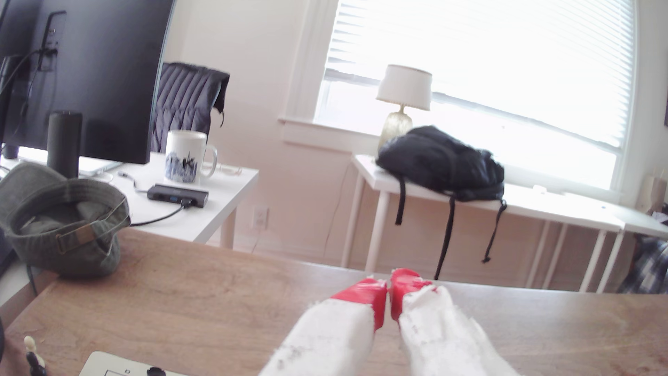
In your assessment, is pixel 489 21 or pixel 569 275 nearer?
pixel 489 21

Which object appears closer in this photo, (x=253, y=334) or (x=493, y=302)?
(x=253, y=334)

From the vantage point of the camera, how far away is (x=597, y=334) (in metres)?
0.507

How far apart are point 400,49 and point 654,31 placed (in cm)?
188.1

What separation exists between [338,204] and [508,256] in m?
1.017

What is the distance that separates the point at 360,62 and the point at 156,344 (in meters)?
1.853

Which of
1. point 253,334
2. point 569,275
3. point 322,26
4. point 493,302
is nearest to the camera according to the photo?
point 253,334

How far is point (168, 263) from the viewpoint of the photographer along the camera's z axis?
1.618 ft

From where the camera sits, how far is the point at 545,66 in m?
1.998

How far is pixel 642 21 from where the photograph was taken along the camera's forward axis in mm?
1918

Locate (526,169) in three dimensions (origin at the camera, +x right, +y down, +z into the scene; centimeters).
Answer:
(93.9, -14.3, 212.5)

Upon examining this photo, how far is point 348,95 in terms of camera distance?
2036 millimetres

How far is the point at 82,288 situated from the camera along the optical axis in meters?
0.365

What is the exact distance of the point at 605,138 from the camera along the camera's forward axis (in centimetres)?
210.3

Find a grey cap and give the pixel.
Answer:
[62, 220]

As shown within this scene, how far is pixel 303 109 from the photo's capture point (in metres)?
2.033

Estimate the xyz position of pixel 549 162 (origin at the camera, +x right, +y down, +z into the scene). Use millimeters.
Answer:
(1094, -188, 2134)

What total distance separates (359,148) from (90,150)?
151.1 centimetres
